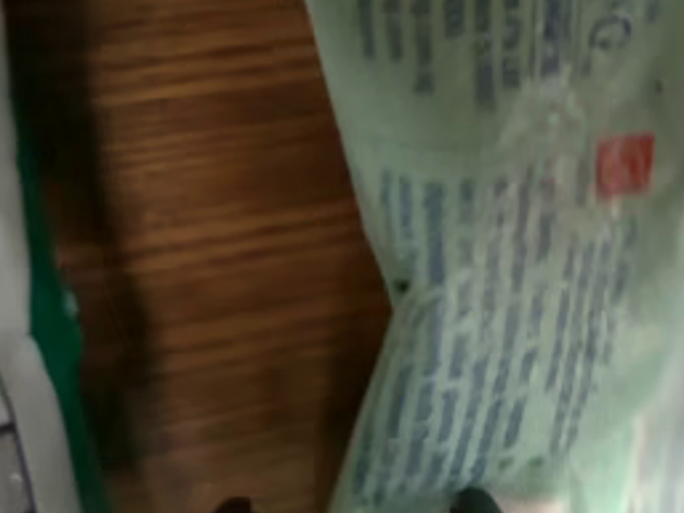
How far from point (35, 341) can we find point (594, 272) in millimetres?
68

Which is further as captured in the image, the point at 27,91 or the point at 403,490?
the point at 403,490

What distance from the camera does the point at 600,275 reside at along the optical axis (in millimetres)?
110

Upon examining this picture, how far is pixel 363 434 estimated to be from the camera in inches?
4.35

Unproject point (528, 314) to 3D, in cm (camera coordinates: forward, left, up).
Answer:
(10.8, -2.3, -0.7)

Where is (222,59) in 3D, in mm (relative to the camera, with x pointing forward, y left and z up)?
(84, 12, 19)

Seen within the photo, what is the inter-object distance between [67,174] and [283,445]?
0.149 ft

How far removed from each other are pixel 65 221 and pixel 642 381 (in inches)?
3.23

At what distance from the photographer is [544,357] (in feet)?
0.366

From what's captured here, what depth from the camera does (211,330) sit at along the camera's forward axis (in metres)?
0.098

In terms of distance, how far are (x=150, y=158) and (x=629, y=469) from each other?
0.088 meters

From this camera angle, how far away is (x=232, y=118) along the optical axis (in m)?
0.087

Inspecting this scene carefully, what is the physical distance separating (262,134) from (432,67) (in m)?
0.020

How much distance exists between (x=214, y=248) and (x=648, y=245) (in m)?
0.057

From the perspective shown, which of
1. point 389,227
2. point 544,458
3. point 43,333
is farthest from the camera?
point 544,458

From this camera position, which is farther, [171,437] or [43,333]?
[171,437]

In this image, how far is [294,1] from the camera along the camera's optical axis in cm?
8.4

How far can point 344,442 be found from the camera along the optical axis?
115 millimetres

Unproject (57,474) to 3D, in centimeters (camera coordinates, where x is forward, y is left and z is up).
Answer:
(8.2, 2.7, -2.1)

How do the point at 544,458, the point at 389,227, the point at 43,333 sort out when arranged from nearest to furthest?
1. the point at 43,333
2. the point at 389,227
3. the point at 544,458

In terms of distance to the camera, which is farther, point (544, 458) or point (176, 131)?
point (544, 458)

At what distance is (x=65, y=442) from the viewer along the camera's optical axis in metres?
0.081

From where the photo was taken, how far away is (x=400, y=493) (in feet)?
0.383
